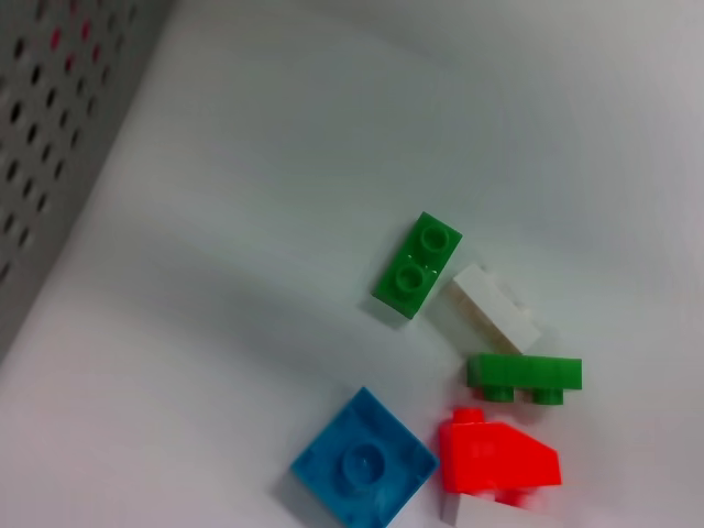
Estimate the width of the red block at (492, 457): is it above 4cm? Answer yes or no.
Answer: no
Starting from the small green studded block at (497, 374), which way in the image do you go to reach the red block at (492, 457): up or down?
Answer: down
